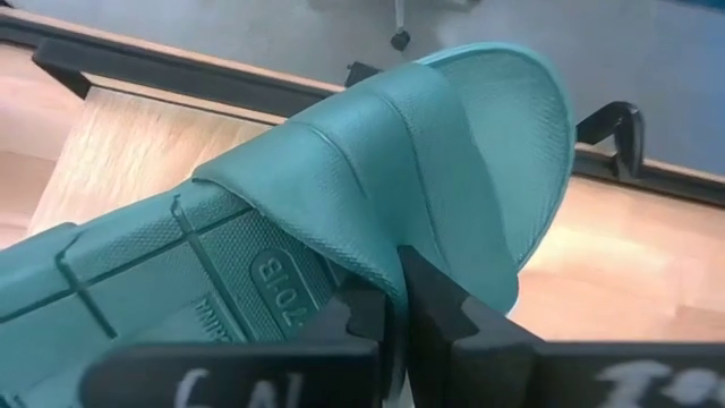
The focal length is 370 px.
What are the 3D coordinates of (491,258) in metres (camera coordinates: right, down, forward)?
(0.044, 0.019, 0.126)

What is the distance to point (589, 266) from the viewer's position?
33.0 centimetres

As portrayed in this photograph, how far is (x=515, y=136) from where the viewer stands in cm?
13.3

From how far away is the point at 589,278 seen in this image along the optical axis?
32.7cm

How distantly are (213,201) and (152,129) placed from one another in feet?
0.976

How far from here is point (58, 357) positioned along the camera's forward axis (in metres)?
0.081

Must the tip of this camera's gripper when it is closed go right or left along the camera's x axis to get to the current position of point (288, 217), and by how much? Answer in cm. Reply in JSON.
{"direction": "left", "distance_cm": 2.7}

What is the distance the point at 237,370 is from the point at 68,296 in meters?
0.070

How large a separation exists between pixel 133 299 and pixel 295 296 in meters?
0.038

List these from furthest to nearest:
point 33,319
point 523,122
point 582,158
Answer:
point 582,158, point 523,122, point 33,319

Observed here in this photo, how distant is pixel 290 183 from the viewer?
85 millimetres

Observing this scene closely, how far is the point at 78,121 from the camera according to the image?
328mm

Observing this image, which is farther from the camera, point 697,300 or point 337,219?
point 697,300

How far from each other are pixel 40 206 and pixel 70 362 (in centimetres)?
30.8

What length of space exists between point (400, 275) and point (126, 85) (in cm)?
31.8

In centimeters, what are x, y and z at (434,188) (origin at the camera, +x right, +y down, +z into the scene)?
(2.2, -0.5, 11.3)

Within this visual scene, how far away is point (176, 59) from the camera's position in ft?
0.985

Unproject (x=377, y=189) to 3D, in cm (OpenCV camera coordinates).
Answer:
(0.4, -0.4, 9.8)

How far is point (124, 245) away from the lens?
0.268ft

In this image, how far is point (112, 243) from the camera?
8.1cm

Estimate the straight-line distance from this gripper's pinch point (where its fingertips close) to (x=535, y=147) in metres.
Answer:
0.070

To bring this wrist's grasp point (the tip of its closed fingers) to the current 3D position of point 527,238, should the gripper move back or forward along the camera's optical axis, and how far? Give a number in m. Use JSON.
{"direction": "forward", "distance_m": 0.026}

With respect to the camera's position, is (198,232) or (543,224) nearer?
(198,232)

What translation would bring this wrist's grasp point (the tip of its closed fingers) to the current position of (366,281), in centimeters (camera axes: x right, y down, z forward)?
(-1.0, -0.3, -3.4)

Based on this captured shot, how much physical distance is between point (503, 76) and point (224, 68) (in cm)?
25.3

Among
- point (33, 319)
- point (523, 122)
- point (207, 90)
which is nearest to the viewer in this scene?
point (33, 319)

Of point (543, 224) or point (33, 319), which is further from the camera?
point (543, 224)
